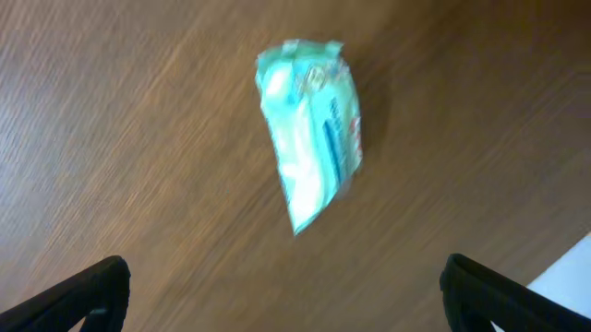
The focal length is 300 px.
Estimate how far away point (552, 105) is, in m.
0.287
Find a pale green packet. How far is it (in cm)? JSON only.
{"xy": [309, 129], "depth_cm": 18.4}
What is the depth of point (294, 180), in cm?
20.1
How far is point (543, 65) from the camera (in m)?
0.264
